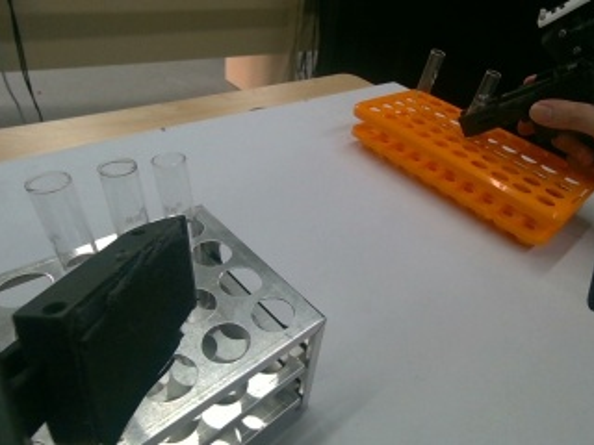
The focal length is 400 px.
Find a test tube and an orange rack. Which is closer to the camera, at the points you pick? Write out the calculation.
Test tube: pixel (49, 188), depth ≈ 15.3 cm
Orange rack: pixel (503, 178), depth ≈ 37.2 cm
Compare the depths: 15.3 < 37.2
Answer: test tube
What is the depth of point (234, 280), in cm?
18.4
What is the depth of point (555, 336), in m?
0.291
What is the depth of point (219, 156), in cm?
40.0
